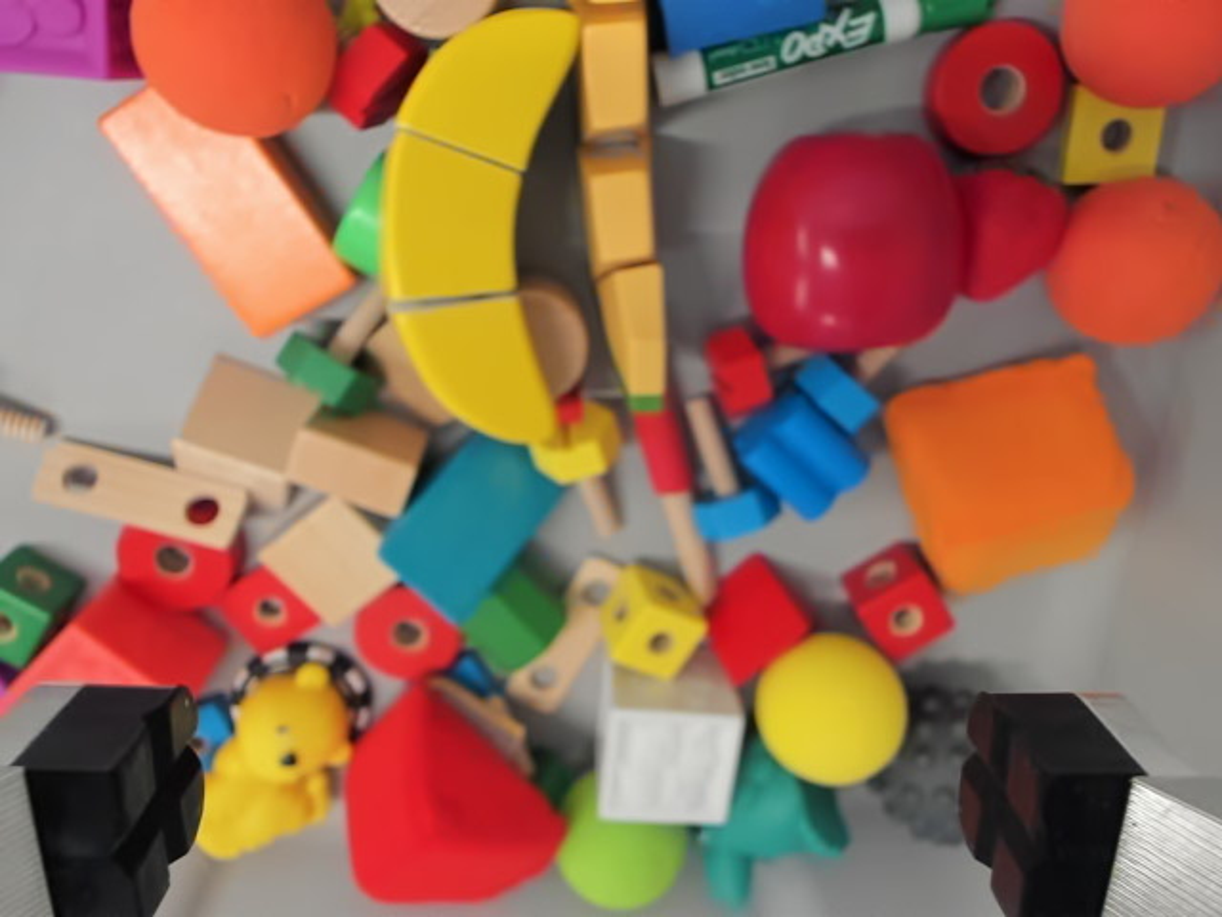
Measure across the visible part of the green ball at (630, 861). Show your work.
Physical size ≈ 5.2 cm
Edge pixels: (569, 825), (671, 885)
Size in the image = sqrt((671 - 569)^2 + (885 - 825)^2) = 118 px
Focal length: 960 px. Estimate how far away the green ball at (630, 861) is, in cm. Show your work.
Distance = focal length * physical size / size in the image = 960 * 5.2 / 118 = 42.3 cm
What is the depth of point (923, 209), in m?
0.31
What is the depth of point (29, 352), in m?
0.38
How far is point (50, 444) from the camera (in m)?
0.40
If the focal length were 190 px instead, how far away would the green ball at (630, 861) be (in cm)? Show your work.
Distance = focal length * physical size / size in the image = 190 * 5.2 / 118 = 8.4 cm
